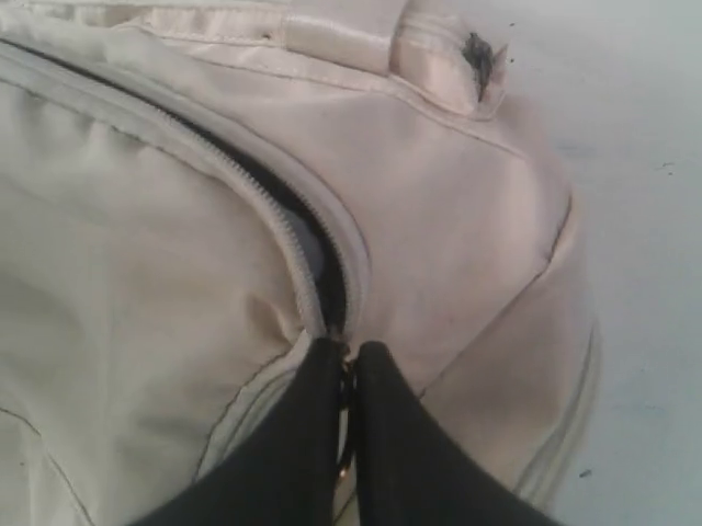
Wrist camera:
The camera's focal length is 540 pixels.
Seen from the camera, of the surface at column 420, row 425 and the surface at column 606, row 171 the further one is the surface at column 606, row 171.
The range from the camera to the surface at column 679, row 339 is 31 cm.
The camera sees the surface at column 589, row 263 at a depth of 32 cm.
